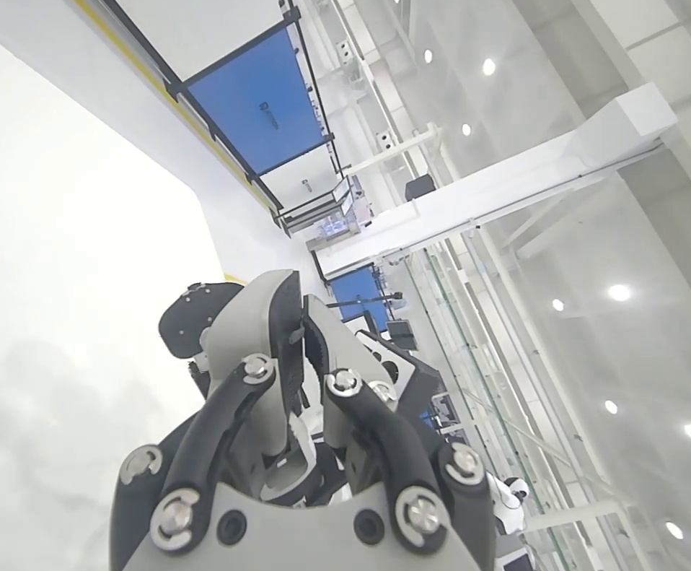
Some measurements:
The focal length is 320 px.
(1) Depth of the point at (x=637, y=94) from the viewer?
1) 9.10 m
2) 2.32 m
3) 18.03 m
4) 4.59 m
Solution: 2) 2.32 m
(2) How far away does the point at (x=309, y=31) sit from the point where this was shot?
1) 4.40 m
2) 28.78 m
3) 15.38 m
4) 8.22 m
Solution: 1) 4.40 m
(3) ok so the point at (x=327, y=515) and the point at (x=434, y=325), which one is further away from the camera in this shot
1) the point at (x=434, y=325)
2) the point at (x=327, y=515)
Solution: 1) the point at (x=434, y=325)
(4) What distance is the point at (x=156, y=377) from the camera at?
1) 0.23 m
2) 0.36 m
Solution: 2) 0.36 m
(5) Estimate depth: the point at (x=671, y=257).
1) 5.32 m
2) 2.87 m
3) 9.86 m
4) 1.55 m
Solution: 2) 2.87 m
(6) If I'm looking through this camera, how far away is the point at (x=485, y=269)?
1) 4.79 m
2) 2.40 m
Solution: 1) 4.79 m
